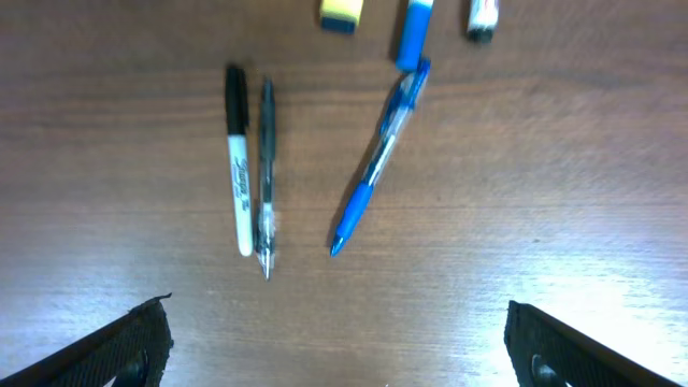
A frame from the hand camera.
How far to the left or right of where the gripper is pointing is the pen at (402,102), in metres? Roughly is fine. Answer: Right: 0.04 metres
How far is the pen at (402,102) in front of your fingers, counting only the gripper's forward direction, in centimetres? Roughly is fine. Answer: 16 centimetres
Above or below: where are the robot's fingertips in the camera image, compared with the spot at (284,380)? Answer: Above
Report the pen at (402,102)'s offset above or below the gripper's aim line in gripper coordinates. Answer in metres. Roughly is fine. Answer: Up: 0.03 metres
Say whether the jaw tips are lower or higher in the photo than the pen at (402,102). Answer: Lower
